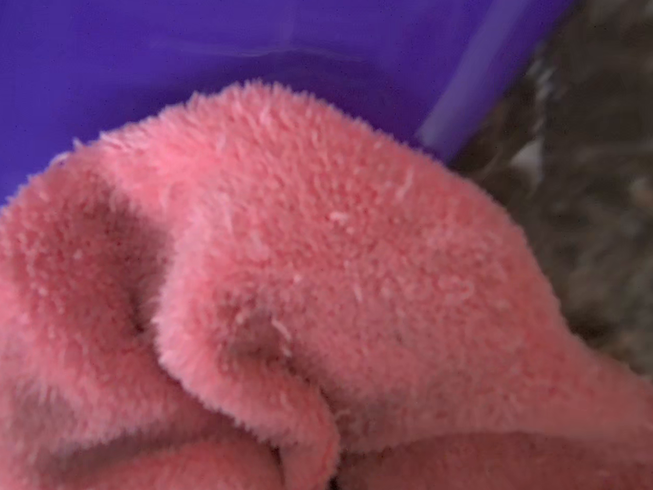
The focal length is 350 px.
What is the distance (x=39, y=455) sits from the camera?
0.055 meters

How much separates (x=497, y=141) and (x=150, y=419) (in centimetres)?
8.8

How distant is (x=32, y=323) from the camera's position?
0.054m

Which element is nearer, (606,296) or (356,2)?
(356,2)

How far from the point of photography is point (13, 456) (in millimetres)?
54

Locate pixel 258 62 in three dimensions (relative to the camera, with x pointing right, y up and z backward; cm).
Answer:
(-1.3, 3.2, -6.6)

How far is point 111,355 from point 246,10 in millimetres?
63

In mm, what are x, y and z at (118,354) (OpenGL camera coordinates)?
(-37, -18, -58)

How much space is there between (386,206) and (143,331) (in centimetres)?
5.0

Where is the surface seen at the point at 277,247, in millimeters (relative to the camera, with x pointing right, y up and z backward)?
(-9, 0, -60)

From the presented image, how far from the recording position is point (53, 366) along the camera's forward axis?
0.055 metres

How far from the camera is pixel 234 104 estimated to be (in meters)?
0.059

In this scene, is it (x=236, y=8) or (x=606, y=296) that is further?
(x=606, y=296)

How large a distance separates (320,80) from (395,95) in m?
0.016

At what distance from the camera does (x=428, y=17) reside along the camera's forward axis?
0.071m

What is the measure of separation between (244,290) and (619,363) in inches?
3.28

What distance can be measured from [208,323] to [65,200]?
0.034 metres

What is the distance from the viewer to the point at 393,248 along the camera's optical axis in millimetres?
66

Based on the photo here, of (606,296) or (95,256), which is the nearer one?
(95,256)

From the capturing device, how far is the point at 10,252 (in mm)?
55

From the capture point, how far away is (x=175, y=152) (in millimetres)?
59
